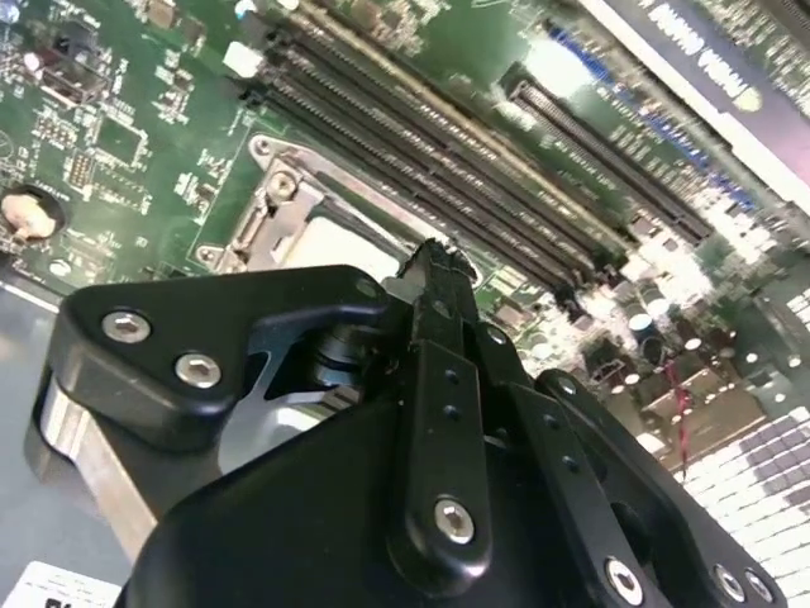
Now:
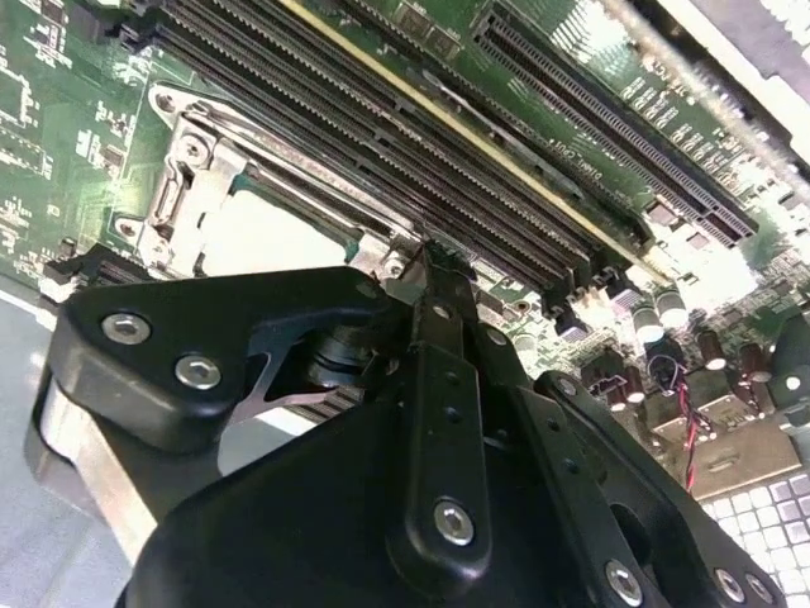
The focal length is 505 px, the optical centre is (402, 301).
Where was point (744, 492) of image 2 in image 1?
[725, 446]
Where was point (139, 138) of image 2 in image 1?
[233, 178]
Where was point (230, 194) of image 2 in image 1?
[307, 221]
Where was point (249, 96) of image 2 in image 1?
[332, 142]
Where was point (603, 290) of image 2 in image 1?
[604, 285]
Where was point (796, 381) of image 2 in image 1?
[754, 356]
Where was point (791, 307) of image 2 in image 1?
[743, 295]
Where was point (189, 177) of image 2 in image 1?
[272, 208]
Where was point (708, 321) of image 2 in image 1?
[682, 311]
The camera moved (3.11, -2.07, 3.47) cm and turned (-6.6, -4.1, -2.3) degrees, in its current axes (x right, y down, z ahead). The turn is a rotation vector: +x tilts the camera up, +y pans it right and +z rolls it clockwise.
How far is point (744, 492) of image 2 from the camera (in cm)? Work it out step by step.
In image 1: (725, 446)
Lens distortion: small
Without the rotation = (725, 446) rotated by (6.6, 4.1, 2.3) degrees = (763, 404)
Shift in y = 404 - 492 = -88 px
Pixels from centre = 404 - 301 = 103 px
Depth = (focal length × move down - pixels from centre × move ahead) / shift = (505 × (-2.07) - 103 × 3.47) / (-88) = (-1045.35 - 357.41) / (-88) = -1402.76 / (-88) = 15.9 cm
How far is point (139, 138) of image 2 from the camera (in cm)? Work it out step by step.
In image 1: (233, 178)
Lens distortion: small
Without the rotation = (233, 178) rotated by (6.6, 4.1, 2.3) degrees = (273, 111)
Shift in x = 273 - 139 = 134 px
Pixels from centre = 273 - 402 = -129 px
Depth = (focal length × move right - pixels from centre × move ahead) / shift = (505 × 3.11 - (-129) × 3.47) / 134 = (1570.55 - (-447.63)) / 134 = 2018.18 / 134 = 15.1 cm
